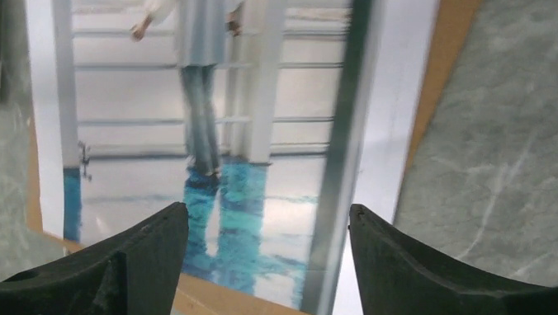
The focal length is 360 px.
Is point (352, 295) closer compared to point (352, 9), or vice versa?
point (352, 9)

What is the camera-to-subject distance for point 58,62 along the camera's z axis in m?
0.287

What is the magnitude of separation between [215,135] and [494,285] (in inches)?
8.26

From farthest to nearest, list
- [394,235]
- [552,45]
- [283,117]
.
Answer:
1. [283,117]
2. [552,45]
3. [394,235]

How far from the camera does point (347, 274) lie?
23.9cm

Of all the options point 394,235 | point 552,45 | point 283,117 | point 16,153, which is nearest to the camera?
point 394,235

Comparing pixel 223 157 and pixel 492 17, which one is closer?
pixel 492 17

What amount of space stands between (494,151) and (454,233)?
54 mm

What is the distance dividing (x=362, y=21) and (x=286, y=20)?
1.80 inches

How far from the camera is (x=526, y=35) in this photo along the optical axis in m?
0.182

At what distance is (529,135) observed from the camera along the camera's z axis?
191mm

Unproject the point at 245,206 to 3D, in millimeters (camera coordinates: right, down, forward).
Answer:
(-24, 35, 256)

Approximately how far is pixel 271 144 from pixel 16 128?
255 mm

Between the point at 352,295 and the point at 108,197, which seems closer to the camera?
the point at 352,295

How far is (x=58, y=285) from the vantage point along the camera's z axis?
0.064 meters

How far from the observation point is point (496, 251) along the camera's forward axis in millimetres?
209

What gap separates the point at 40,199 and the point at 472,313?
37.9cm

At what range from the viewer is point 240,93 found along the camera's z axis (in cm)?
23.9

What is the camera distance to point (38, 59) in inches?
11.55

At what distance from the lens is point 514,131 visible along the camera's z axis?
193 mm

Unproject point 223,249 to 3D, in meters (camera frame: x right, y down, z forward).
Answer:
(-0.042, 0.070, 0.271)

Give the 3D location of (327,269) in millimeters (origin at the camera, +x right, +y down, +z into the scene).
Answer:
(33, 77, 244)

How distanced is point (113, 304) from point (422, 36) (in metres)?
0.191
